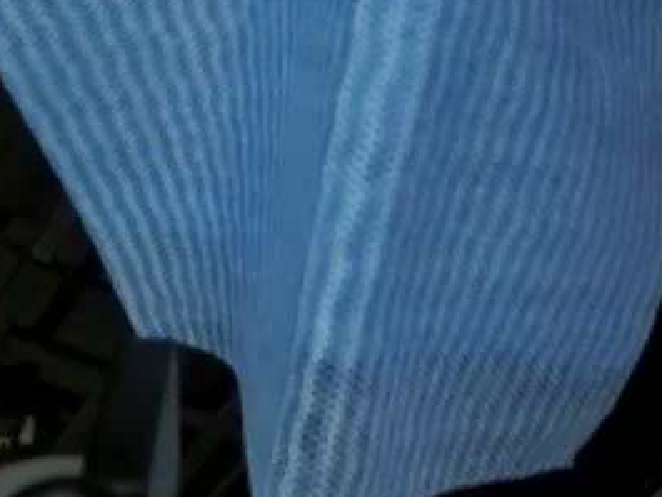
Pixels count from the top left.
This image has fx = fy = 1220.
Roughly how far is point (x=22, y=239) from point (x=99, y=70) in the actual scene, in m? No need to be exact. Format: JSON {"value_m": 0.19}
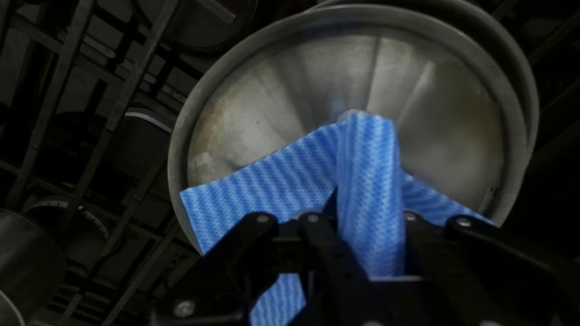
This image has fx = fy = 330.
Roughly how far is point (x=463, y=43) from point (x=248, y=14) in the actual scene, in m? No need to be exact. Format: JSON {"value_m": 0.19}
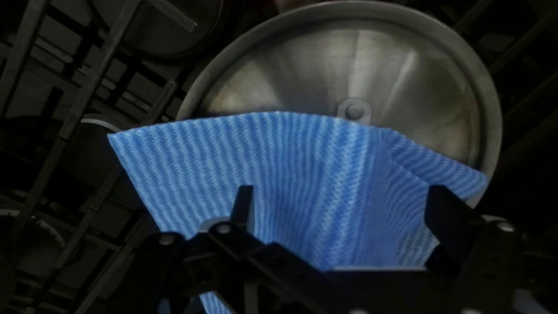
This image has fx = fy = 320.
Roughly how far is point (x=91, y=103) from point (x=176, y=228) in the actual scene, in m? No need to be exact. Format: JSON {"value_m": 0.15}
